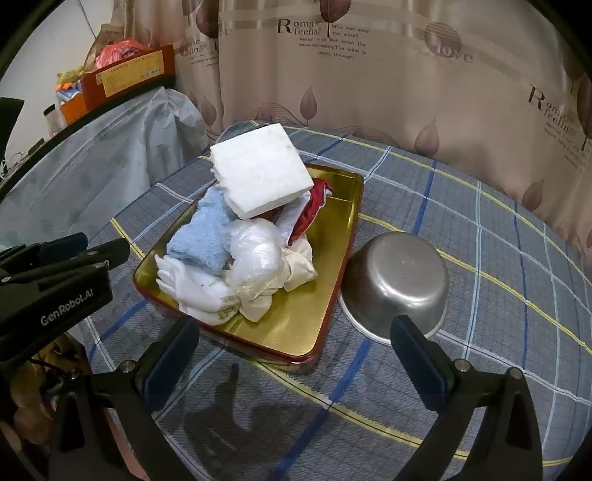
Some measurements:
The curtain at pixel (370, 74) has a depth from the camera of 0.341m.
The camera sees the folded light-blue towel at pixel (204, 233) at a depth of 0.197m.
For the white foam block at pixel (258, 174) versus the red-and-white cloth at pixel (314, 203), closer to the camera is the white foam block.
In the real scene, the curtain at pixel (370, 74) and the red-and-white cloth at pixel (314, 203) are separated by 0.355m, point to point.
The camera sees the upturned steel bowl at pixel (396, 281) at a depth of 0.180m.
